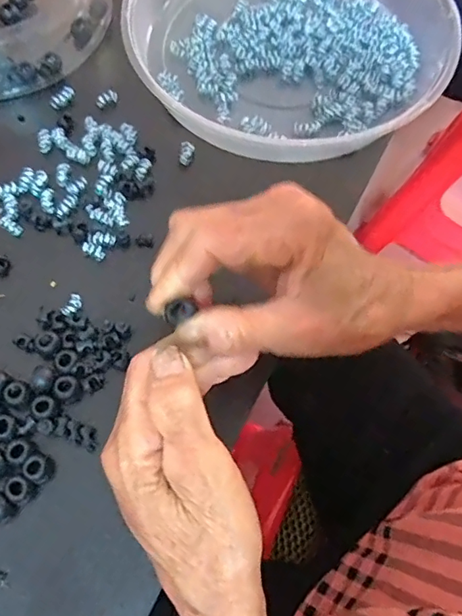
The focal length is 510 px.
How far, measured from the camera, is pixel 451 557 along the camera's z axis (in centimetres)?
32.2

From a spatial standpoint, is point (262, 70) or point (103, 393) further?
point (262, 70)

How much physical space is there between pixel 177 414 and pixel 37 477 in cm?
11.2

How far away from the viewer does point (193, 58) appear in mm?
385

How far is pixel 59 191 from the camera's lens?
33.6 centimetres

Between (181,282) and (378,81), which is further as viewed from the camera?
(378,81)

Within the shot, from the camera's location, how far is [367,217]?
1.29m

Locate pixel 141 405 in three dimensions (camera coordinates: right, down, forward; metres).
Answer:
(-0.039, 0.042, 0.219)

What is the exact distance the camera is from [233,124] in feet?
1.20

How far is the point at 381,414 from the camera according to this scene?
21.18 inches

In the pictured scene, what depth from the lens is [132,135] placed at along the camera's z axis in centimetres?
35.7

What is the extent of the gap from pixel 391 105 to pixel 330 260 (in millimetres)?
210

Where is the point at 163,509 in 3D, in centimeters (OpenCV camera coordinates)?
(-2.7, 8.0, 20.2)

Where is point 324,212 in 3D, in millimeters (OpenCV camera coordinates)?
(39, -41, 225)

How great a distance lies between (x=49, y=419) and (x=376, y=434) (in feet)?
1.18

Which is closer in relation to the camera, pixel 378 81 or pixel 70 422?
pixel 70 422

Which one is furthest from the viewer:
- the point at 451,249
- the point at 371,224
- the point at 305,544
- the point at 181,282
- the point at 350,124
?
the point at 371,224

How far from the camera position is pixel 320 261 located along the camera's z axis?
22.4 cm

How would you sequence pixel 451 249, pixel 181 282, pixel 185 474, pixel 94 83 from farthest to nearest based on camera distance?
pixel 451 249 → pixel 94 83 → pixel 181 282 → pixel 185 474

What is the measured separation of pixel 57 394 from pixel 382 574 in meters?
0.25

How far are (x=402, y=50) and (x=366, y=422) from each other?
340 mm

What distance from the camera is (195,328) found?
224 mm

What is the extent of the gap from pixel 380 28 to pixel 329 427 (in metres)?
0.36
